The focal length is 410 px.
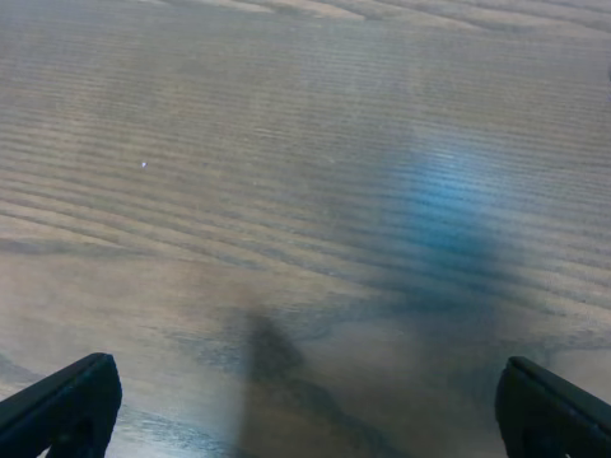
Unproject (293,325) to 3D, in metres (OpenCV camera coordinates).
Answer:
(-0.005, 0.042, 0.183)

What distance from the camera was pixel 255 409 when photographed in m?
0.17

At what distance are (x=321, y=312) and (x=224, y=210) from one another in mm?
72

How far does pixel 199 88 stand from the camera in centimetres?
25.0

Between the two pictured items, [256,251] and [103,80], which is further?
[103,80]

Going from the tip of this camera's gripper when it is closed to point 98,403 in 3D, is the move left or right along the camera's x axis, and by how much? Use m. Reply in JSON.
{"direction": "left", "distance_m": 0.043}

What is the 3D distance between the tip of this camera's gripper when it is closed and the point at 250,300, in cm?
9.7

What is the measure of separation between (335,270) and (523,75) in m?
0.16

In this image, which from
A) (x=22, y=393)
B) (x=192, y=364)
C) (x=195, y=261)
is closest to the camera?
(x=22, y=393)

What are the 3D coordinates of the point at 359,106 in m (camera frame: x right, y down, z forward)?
(0.031, -0.070, 0.236)

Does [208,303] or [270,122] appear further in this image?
[270,122]

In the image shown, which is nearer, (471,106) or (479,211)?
(479,211)

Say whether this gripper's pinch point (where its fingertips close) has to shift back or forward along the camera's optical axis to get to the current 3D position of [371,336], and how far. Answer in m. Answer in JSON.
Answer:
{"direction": "forward", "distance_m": 0.083}

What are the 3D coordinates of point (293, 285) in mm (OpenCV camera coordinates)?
(-6, 26, 191)

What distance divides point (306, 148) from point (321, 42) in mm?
83

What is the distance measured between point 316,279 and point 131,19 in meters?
0.23

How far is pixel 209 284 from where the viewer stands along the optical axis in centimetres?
19.4

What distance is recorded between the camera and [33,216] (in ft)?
0.71

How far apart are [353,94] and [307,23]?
2.74 inches

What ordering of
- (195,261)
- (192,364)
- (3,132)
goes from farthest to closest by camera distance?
(3,132), (195,261), (192,364)

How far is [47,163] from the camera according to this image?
0.762ft

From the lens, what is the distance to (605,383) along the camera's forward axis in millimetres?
164

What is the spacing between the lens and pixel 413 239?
0.20 m

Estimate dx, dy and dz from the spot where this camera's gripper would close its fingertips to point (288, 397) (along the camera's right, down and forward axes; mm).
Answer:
(-6, 36, 75)

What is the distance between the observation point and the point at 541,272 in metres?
0.19

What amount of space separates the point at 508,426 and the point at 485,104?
0.19 m

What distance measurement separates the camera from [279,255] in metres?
0.20
